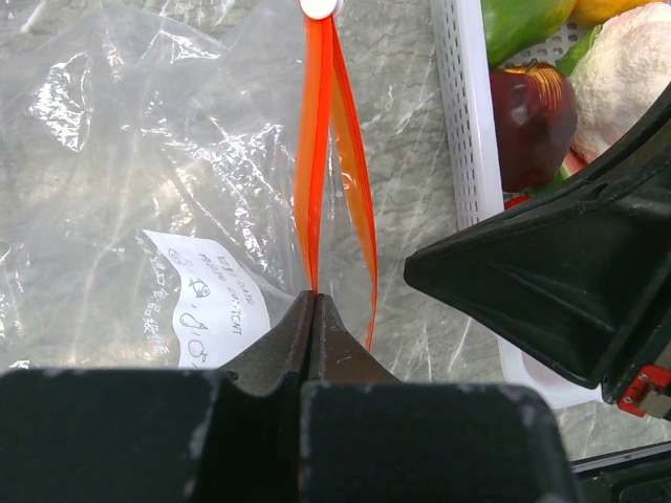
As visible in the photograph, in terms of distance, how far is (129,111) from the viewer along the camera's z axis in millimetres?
277

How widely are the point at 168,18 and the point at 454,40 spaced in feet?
0.63

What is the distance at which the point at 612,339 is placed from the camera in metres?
0.13

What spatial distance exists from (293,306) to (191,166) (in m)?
0.20

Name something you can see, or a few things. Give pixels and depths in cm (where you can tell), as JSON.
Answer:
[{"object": "bag", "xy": [125, 167], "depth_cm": 27.8}, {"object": "basket wall", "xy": [466, 126]}, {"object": "zipper", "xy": [315, 167]}]

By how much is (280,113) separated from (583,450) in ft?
1.33

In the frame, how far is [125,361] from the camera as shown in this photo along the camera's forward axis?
28.7 cm

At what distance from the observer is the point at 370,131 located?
31.5cm

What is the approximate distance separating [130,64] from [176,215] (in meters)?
0.10

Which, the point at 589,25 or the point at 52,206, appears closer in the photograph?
the point at 52,206

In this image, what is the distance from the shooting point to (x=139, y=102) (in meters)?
0.28

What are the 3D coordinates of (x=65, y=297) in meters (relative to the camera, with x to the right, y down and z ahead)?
(-0.182, 0.029, 0.276)

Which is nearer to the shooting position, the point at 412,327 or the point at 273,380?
the point at 273,380

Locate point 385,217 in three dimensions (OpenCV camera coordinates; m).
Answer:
(0.040, -0.029, 0.322)

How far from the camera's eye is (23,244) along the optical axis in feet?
0.88

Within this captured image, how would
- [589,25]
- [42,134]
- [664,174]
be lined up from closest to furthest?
[664,174], [42,134], [589,25]

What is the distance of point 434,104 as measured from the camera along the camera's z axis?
32.5 cm

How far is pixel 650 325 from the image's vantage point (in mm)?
120
